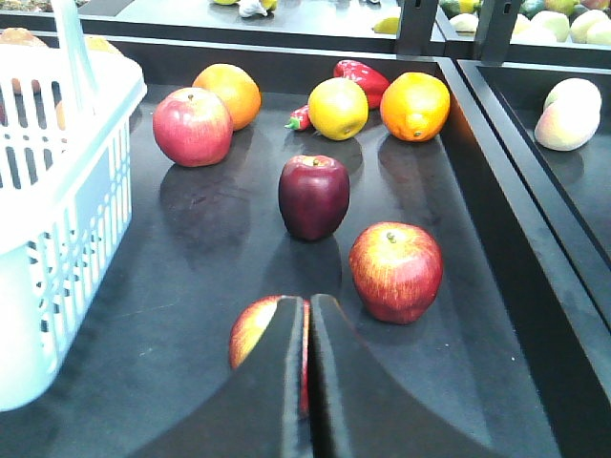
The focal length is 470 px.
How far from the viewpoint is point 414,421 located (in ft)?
0.22

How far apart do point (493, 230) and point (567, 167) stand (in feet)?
0.82

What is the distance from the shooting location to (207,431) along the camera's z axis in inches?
2.49

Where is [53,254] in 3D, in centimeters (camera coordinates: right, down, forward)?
(-15.2, 2.5, 29.3)

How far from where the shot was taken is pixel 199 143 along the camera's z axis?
1.838 feet

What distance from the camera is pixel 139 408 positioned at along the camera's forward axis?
1.114 feet

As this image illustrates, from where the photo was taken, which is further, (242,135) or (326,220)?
(242,135)

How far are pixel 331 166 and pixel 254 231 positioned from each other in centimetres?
11.1

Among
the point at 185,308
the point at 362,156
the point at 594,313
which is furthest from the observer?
the point at 362,156

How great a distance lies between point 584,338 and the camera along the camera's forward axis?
318 mm

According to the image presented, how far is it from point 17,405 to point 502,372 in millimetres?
350

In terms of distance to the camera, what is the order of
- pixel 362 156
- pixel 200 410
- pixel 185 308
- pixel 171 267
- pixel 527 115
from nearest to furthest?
1. pixel 200 410
2. pixel 185 308
3. pixel 171 267
4. pixel 362 156
5. pixel 527 115

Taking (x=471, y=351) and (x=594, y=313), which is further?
(x=471, y=351)

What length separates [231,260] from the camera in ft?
1.53

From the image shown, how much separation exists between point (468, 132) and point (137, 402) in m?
0.47

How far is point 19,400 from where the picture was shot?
0.31 meters

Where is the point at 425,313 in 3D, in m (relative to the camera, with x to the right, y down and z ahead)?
(0.110, 0.089, 0.421)

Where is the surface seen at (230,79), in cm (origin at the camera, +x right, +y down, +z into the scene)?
(-9.7, -18.4, 64.4)

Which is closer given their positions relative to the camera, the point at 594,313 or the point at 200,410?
the point at 200,410

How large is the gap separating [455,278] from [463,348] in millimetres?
85

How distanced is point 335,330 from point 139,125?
664 millimetres

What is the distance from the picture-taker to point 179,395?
1.145ft

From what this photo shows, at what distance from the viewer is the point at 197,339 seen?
38.9 cm
